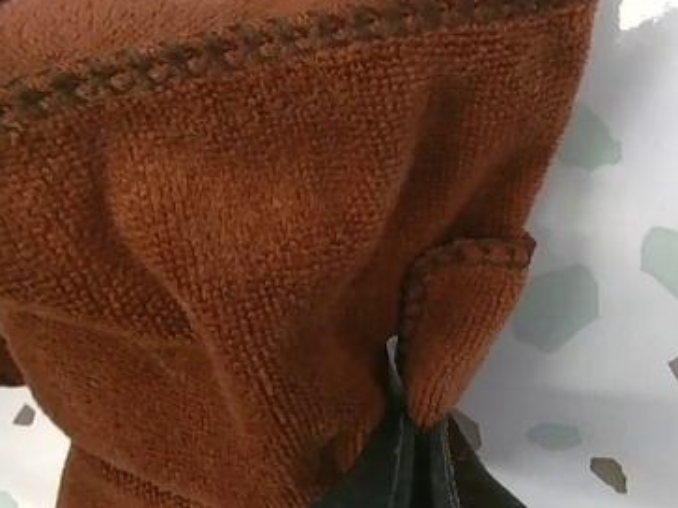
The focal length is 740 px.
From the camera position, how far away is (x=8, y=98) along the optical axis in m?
0.098

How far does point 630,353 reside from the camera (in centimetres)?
14.5

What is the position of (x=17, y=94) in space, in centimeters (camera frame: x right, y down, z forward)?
(-3.9, -1.9, 9.9)

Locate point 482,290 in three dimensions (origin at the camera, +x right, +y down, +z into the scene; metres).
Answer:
(0.024, 0.006, 0.122)

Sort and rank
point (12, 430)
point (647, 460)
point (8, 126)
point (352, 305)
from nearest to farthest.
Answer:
1. point (8, 126)
2. point (352, 305)
3. point (647, 460)
4. point (12, 430)

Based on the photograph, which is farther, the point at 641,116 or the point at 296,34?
the point at 641,116

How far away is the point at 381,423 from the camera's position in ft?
0.428

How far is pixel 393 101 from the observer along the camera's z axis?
0.103m

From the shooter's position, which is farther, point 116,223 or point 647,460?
point 647,460

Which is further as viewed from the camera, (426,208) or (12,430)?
(12,430)

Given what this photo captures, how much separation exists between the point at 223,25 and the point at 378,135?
0.031m

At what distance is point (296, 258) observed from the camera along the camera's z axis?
0.106 meters

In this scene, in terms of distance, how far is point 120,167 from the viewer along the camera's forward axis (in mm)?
102

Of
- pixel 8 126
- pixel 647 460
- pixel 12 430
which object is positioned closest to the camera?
pixel 8 126

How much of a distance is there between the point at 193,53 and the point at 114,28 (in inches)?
1.14

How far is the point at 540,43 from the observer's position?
106 mm

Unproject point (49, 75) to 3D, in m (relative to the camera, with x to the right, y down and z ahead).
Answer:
(-0.035, -0.022, 0.099)

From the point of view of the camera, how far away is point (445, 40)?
0.335 feet

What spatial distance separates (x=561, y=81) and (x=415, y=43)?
0.085ft

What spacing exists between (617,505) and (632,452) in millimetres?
14

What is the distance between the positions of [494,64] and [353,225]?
3.0 centimetres

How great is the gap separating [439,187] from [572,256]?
0.045 metres

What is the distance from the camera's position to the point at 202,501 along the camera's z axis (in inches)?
5.35
